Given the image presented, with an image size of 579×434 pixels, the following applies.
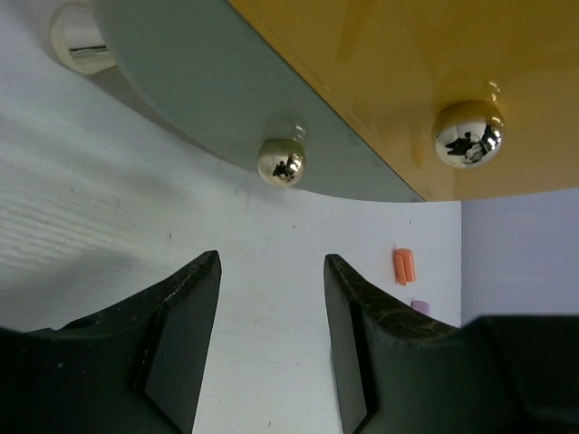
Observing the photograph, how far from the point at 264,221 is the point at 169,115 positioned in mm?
112

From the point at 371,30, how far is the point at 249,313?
0.180 meters

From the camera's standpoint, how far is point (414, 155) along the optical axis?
0.158 metres

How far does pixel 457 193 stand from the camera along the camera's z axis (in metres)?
0.206

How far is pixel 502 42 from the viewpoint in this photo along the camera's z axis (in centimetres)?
9.2

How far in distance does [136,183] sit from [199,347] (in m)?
0.090

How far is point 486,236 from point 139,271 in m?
0.889

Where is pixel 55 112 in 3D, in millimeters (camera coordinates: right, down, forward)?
(-94, -42, 141)

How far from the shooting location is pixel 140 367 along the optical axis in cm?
7.1

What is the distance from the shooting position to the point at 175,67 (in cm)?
11.5

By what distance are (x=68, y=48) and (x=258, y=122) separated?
7.8cm

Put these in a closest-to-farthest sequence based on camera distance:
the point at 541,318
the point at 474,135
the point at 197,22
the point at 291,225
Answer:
1. the point at 541,318
2. the point at 197,22
3. the point at 474,135
4. the point at 291,225

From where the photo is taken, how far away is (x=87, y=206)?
0.148 meters

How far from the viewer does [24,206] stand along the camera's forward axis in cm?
13.0

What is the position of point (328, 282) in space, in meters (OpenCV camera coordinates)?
(0.014, 0.023, 0.128)

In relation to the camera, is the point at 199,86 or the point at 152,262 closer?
the point at 199,86

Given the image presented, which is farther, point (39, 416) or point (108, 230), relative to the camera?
point (108, 230)

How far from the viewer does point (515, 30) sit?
0.088m

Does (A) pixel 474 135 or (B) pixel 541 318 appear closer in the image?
(B) pixel 541 318

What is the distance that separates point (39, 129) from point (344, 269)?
5.03 inches

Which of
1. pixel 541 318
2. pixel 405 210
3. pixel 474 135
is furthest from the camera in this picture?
pixel 405 210

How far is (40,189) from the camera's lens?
5.29 inches

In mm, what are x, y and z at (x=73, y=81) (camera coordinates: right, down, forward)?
(-91, -57, 147)
